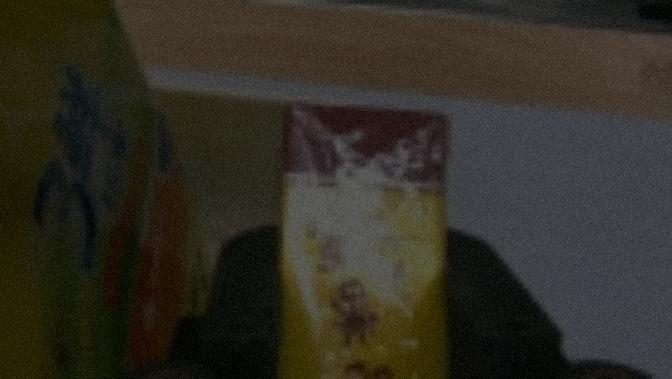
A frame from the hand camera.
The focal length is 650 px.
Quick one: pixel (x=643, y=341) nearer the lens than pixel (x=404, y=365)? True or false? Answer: false
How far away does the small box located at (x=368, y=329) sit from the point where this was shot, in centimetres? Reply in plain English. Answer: It's 9.2 cm away.
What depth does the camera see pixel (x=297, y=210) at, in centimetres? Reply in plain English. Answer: It's roughly 9.7 cm from the lens.
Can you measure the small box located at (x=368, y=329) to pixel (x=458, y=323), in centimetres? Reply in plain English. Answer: The distance is about 1.3 cm.
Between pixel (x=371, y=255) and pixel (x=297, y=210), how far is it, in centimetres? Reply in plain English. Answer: It comes to 1.3 cm.
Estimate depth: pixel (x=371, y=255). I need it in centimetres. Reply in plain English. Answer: It's about 9.5 cm away.
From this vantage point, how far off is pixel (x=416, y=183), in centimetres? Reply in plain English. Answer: Pixel (x=416, y=183) sits about 10.0 cm away.
